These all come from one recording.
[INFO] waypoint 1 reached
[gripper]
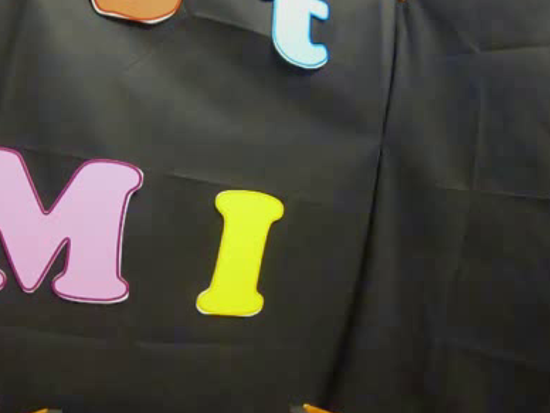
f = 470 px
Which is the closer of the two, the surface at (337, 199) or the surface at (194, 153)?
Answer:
the surface at (194, 153)
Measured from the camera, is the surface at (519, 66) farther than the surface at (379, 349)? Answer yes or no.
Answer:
no
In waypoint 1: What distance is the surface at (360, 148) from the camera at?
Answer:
approx. 1139 mm
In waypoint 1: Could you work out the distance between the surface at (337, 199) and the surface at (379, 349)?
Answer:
approx. 420 mm
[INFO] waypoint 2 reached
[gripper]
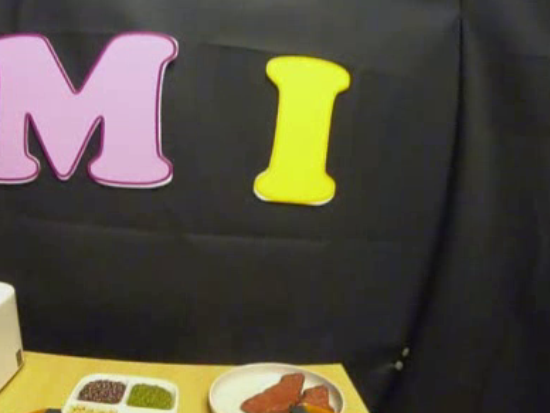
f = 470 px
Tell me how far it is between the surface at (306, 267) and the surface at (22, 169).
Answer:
approx. 573 mm
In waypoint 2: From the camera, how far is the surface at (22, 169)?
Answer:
approx. 715 mm
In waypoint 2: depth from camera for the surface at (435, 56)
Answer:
approx. 865 mm
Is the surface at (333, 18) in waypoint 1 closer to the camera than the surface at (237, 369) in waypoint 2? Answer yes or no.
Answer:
no
